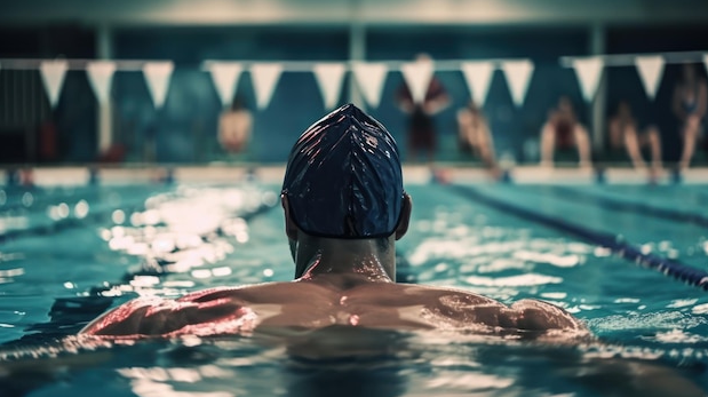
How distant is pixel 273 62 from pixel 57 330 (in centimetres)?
1506

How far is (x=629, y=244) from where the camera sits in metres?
5.67

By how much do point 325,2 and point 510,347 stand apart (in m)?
14.8

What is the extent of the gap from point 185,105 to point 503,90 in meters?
5.77

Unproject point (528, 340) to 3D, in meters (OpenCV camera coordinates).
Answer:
(0.34, 0.27, 1.90)

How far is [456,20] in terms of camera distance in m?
16.5

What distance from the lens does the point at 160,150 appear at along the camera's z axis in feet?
58.8

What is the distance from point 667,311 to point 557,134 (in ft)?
38.1

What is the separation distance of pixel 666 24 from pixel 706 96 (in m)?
3.78

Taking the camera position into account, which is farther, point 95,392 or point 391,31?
point 391,31

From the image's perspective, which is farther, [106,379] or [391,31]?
[391,31]

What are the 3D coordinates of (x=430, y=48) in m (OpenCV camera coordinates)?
(1.39, -2.72, 17.83)

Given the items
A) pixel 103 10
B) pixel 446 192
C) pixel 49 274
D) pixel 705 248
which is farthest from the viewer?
pixel 103 10

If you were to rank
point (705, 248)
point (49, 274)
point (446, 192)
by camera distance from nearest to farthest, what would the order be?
point (49, 274) < point (705, 248) < point (446, 192)

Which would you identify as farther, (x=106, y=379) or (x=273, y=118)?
(x=273, y=118)

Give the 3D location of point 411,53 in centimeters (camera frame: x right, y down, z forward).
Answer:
(104, -264, 1788)

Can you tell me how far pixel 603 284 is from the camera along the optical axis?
421 centimetres

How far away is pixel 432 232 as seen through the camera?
6532 millimetres

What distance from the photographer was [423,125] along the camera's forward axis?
13.7 m

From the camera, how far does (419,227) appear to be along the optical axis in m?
6.91

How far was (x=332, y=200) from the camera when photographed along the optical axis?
1895mm

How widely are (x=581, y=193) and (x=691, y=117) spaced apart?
3804 millimetres

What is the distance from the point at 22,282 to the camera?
4.22 m
